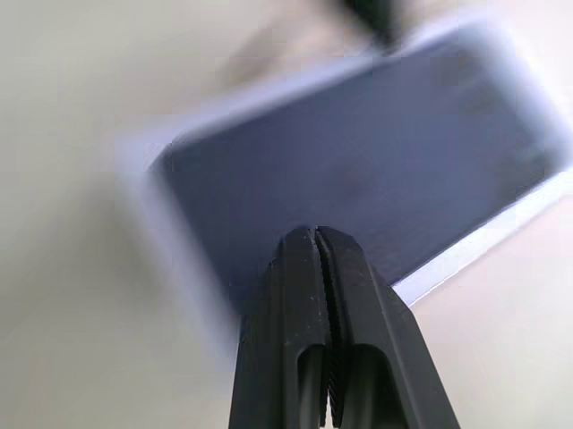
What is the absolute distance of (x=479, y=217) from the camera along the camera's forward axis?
125 mm

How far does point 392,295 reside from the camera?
0.228ft

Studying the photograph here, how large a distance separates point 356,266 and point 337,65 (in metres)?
0.084

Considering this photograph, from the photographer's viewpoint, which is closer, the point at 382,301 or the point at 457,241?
the point at 382,301

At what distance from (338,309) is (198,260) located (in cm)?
4.9

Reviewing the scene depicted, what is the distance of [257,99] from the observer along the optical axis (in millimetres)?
117

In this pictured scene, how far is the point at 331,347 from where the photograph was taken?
0.060m

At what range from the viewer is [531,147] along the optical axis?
14.0 centimetres

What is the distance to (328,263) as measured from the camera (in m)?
0.073

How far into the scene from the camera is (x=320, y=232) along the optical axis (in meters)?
0.085

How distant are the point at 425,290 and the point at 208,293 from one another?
7.1 centimetres

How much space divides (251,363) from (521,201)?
0.125 metres

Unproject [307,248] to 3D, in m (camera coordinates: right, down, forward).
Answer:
(0.006, 0.008, 0.078)

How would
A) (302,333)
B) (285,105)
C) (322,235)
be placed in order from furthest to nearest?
(285,105)
(322,235)
(302,333)

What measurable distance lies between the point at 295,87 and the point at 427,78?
54 millimetres

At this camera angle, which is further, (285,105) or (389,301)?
(285,105)

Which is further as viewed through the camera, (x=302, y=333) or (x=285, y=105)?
(x=285, y=105)

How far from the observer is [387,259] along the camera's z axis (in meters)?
0.111

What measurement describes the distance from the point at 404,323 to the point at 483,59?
0.437 ft

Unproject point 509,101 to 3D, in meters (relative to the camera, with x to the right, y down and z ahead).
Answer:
(0.094, -0.047, 0.144)

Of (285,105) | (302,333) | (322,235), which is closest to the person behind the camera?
(302,333)

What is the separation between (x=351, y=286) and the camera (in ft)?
0.218

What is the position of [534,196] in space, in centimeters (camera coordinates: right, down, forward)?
(9.8, -0.7, 13.5)
